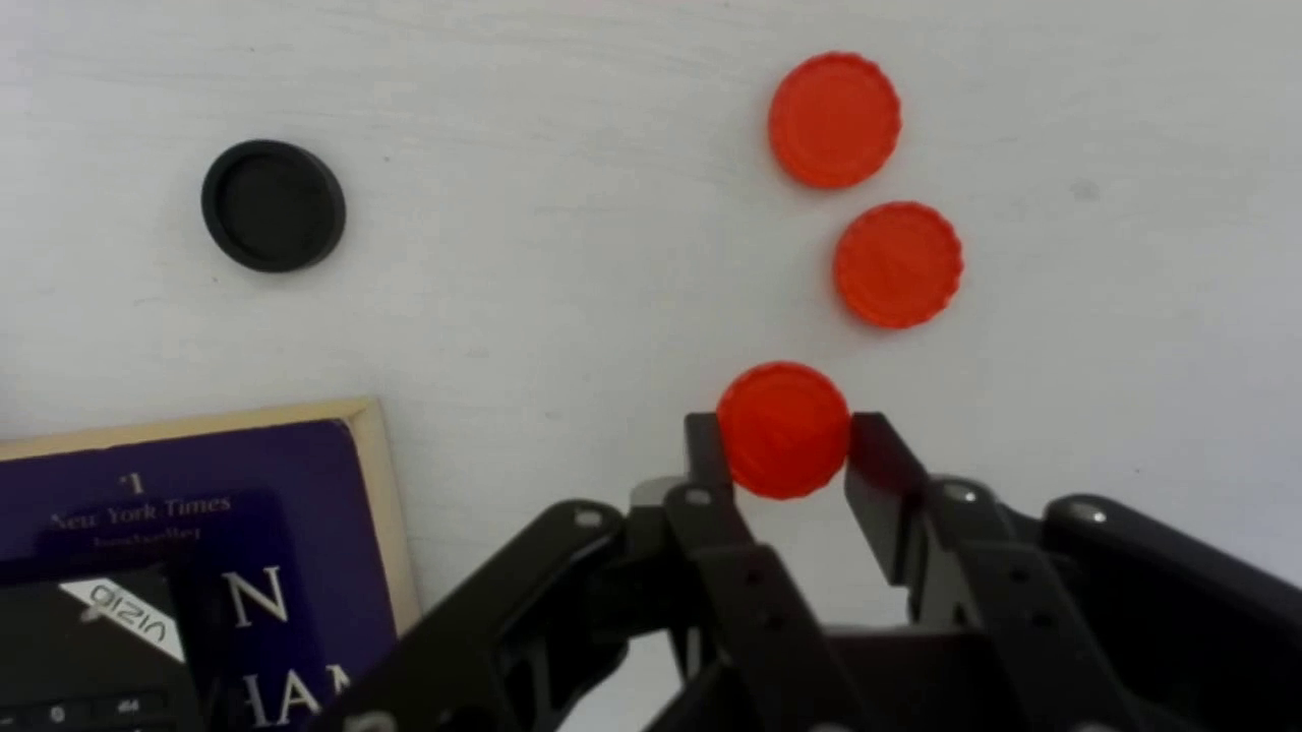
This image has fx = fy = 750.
**If you swept your eyes down from the top edge of the picture, which of the red-orange token located at (834, 113) or the orange-red disc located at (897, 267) would you come to first?**
The red-orange token.

**If the image is revealed gradually from the bottom up, which of the red-orange token located at (834, 113) or the orange-red disc appears first?**
The orange-red disc.

**For the longest reach from an image edge to the orange-red disc, should the arm enter from the left or right edge?**
Left.

